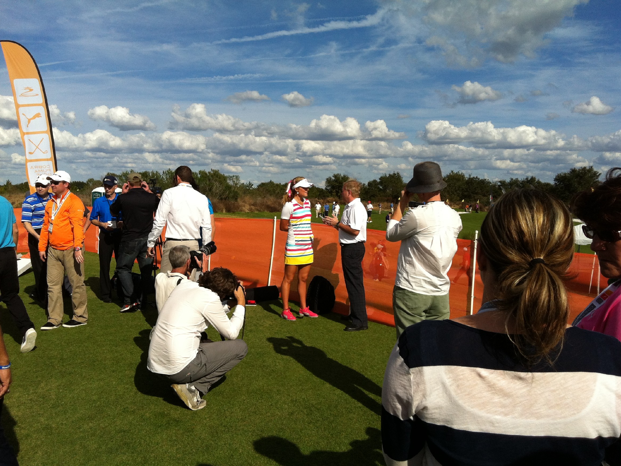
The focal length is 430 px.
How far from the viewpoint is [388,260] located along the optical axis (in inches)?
280

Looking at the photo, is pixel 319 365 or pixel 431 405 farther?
pixel 319 365

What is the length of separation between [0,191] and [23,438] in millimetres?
47996

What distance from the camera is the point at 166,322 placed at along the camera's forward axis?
12.7 ft

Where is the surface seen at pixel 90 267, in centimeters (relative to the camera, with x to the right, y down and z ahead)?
(-540, 86, 1066)

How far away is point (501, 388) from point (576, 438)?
24cm

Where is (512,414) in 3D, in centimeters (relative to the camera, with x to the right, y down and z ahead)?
(53, 47, 113)

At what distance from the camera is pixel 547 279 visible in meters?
1.11

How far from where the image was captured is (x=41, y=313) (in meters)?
6.80

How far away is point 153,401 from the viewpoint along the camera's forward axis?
13.3 feet

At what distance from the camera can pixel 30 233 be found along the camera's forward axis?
6.90 meters

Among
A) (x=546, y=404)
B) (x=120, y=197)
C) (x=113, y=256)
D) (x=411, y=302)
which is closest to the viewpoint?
(x=546, y=404)

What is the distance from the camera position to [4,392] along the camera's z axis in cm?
235

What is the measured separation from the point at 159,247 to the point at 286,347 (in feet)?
13.1

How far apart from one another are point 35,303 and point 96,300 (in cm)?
94

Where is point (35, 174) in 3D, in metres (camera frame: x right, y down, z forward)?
(-5.93, -1.25, 9.35)

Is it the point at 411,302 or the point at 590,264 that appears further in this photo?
the point at 590,264

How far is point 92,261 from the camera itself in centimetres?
1157

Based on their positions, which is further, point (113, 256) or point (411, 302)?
point (113, 256)

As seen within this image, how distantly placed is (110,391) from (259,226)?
519cm

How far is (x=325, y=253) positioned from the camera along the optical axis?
7711 millimetres

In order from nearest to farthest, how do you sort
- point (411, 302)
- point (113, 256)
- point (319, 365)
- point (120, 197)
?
point (411, 302) < point (319, 365) < point (120, 197) < point (113, 256)

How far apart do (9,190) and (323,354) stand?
53.3 m
